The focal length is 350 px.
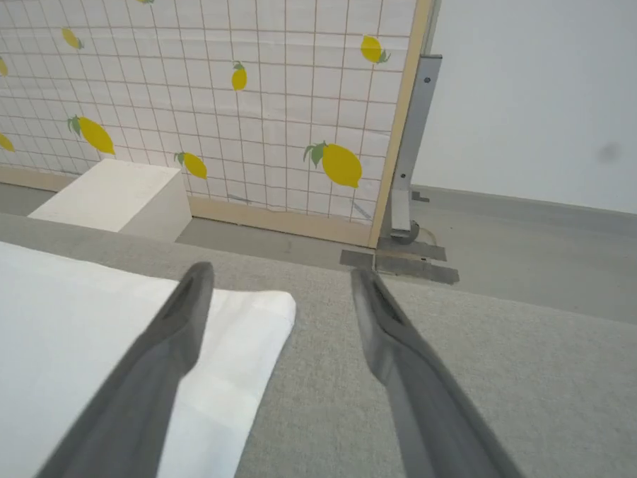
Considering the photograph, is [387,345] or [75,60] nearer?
[387,345]

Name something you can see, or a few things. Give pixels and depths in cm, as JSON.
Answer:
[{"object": "grid panel", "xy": [213, 86], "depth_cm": 65.6}, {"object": "white block", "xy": [113, 196], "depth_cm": 70.1}]

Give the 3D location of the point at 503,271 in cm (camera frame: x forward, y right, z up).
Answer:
(80.4, 39.1, -7.1)

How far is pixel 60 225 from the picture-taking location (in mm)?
307

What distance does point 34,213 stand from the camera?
2.111 feet

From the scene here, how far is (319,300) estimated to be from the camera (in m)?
0.250

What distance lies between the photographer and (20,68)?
0.694 metres

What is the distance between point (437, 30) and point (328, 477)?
738mm

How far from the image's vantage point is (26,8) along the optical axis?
60.9cm

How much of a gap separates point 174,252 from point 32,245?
126 millimetres

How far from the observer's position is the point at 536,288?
30.33 inches

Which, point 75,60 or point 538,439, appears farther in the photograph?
point 75,60

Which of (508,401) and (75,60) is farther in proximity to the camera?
(75,60)

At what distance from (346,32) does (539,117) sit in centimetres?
43.7

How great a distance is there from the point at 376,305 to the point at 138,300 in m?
0.188

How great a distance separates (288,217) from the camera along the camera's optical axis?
822 millimetres

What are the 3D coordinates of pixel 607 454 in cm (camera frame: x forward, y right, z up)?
(18.5, 14.3, -10.7)

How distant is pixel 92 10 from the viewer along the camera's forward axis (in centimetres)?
59.6
